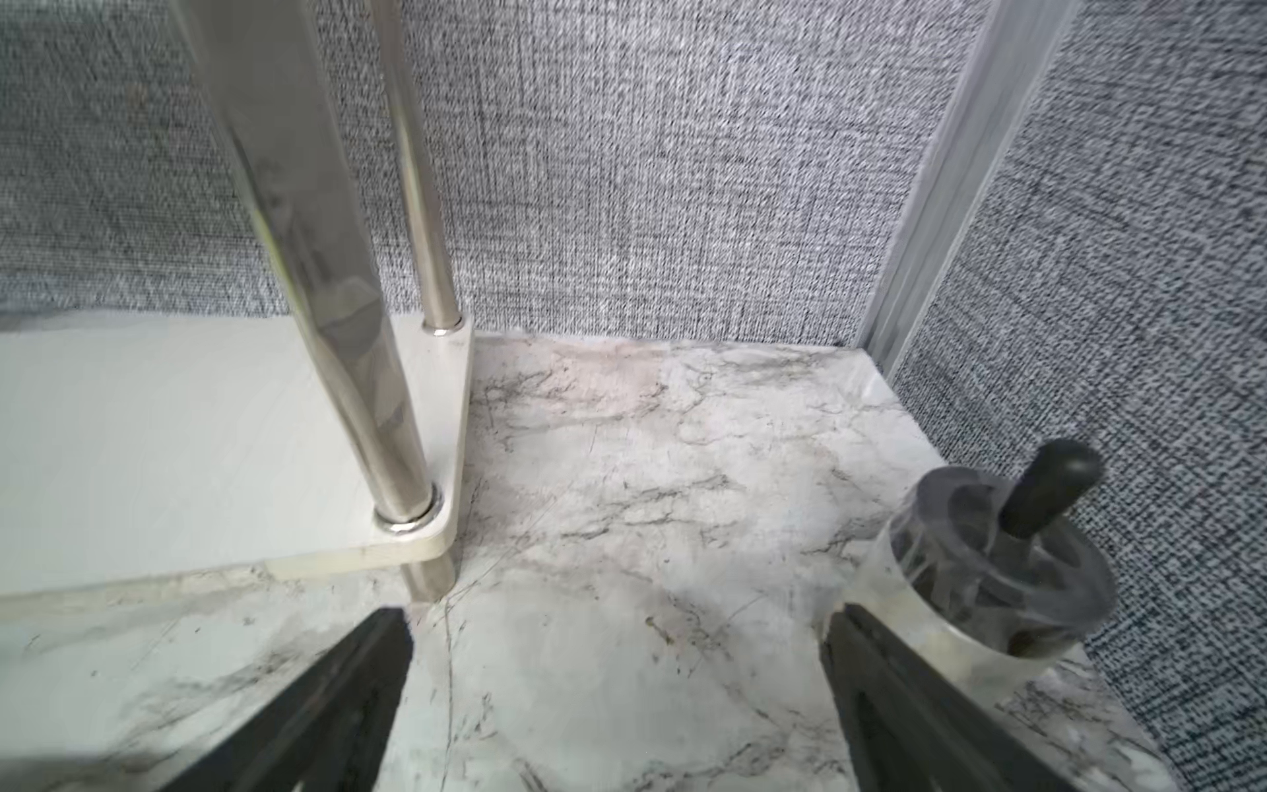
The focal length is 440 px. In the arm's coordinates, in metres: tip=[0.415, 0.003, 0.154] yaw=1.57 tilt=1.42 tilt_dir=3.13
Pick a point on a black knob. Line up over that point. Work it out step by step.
Black knob: pixel (1050, 488)
Where the gripper would land: below the image
Gap right in the image ~ 0.143 m
Gap up in the image ~ 0.054 m
Image right, in the arm's axes = (cos(yaw), sin(yaw)) = (cos(1.57), sin(1.57)) = (0.001, 1.000)
Image up, in the arm's axes = (-sin(yaw), cos(yaw)) = (-1.000, 0.001)
Move = gap right * image right + gap up * image up = 0.143 * (0.001, 1.000) + 0.054 * (-1.000, 0.001) = (-0.054, 0.143) m
Target = tip + move = (0.415, 0.003) + (-0.054, 0.143) = (0.361, 0.146) m
Length of the move = sqrt((-0.054)**2 + 0.143**2) = 0.153 m
Lined up to begin with (within 0.02 m)? 0.153 >= 0.02, so no
